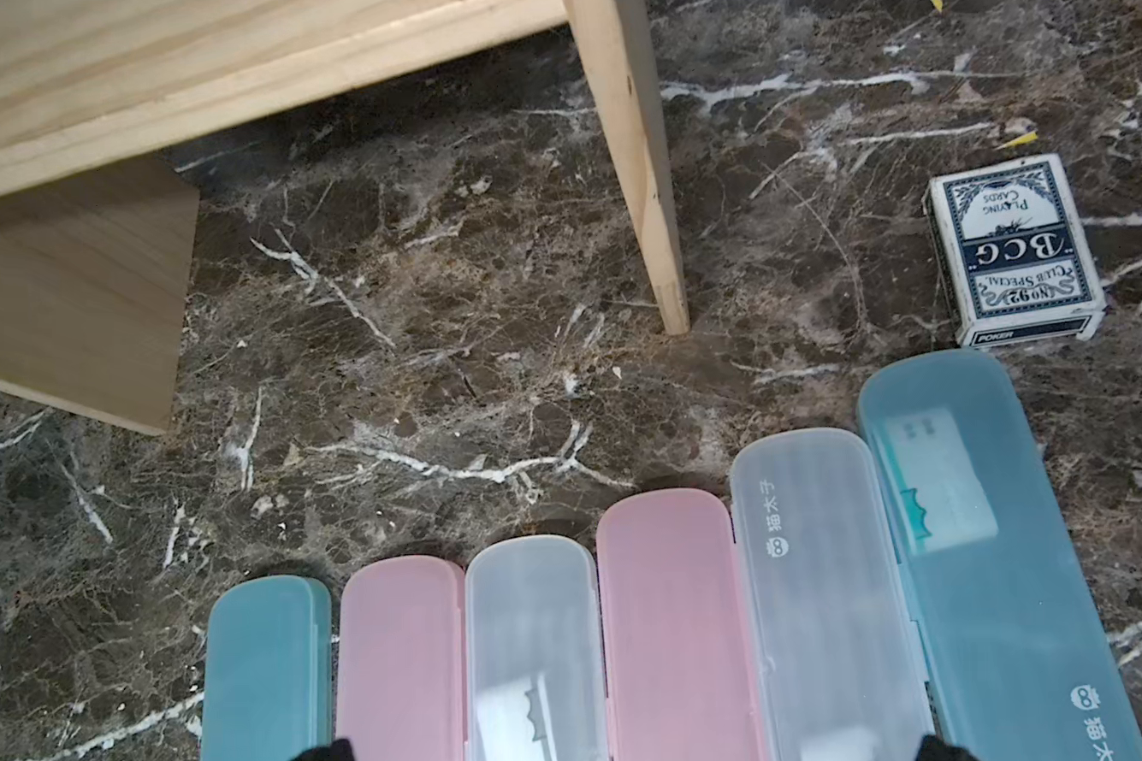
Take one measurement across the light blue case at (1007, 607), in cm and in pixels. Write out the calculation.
Real size ~ 7.6 cm
Opposite edges: (921, 638), (1083, 581)
Size in the image = sqrt((1083 - 921)**2 + (638 - 581)**2) = 172 px
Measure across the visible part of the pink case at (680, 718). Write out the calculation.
Real size ~ 7.7 cm
Opposite edges: (609, 726), (759, 711)
Size in the image = sqrt((759 - 609)**2 + (726 - 711)**2) = 151 px
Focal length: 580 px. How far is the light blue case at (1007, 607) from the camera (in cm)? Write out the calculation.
Distance from the camera = focal length * real size / size in the image = 580 * 7.6 / 172 = 25.6 cm
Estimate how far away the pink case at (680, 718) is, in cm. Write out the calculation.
Distance from the camera = focal length * real size / size in the image = 580 * 7.7 / 151 = 29.6 cm
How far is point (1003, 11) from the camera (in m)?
0.365
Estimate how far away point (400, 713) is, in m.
0.322
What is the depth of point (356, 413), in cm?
39.4
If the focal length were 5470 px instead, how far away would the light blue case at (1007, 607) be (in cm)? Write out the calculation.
Distance from the camera = focal length * real size / size in the image = 5470 * 7.6 / 172 = 241.7 cm
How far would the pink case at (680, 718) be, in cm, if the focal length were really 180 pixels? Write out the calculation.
Distance from the camera = focal length * real size / size in the image = 180 * 7.7 / 151 = 9.2 cm
